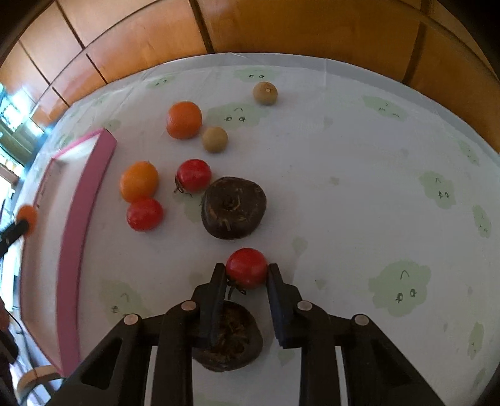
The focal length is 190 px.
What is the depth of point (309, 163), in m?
0.15
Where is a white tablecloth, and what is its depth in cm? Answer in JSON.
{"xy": [359, 156], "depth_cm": 14.2}
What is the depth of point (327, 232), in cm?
12.5
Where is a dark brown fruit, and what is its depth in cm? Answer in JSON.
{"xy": [230, 340], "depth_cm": 8.9}
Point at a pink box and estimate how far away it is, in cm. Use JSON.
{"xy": [91, 200], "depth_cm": 16.1}
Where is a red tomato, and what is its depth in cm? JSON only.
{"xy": [247, 267], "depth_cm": 10.6}
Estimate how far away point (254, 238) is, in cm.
13.1
